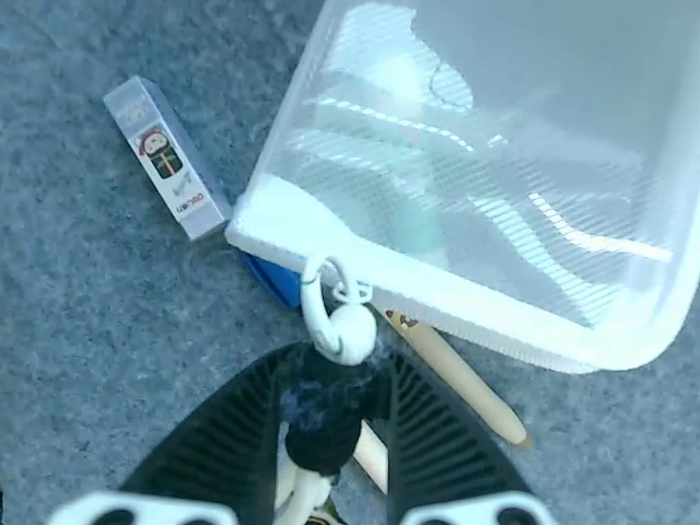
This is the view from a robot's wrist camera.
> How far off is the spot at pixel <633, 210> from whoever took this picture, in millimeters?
190 mm
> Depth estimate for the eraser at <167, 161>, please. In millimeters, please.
181 mm
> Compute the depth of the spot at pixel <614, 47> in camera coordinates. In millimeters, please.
186 mm
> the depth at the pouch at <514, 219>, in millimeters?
192 mm
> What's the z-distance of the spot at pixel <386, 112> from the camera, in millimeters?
191 mm
